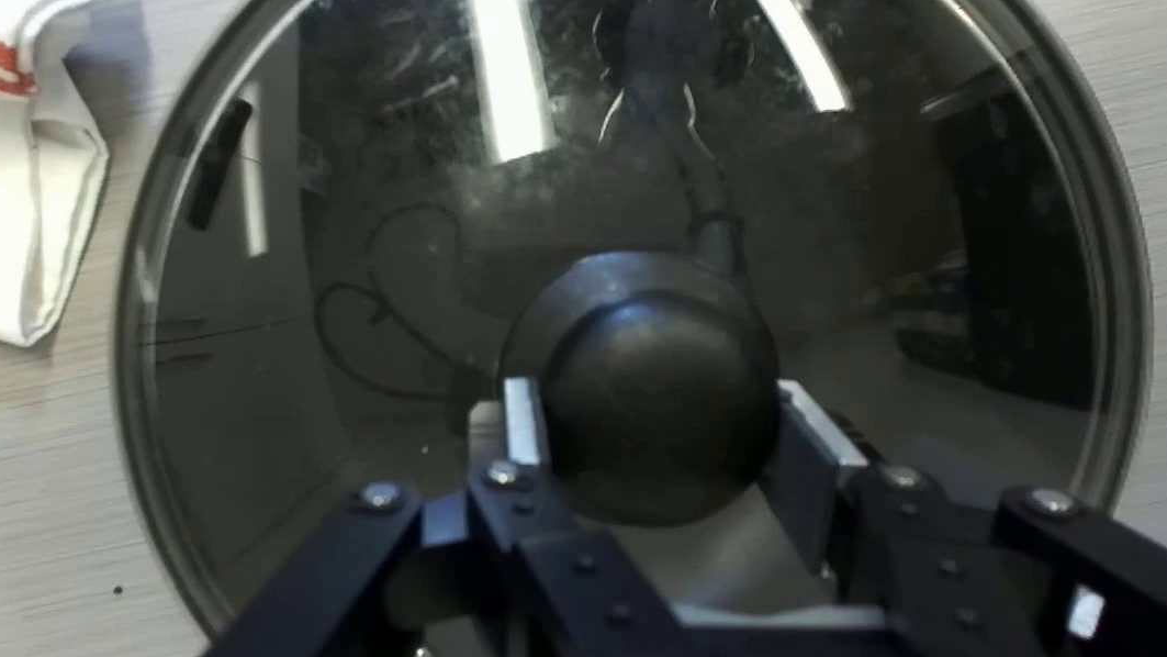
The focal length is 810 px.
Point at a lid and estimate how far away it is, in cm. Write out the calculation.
Location: (798, 114)
Edges: (119, 308), (1120, 168)
Apparent span = √((1120 - 119)² + (308 - 168)²) = 1011 px
Physical span ≈ 25.9 cm
Distance from the camera = focal length · physical span / apparent span = 810 · 25.9 / 1011 = 20.8 cm
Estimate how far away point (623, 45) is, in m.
0.205
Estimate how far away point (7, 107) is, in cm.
30.0
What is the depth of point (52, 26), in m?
0.267
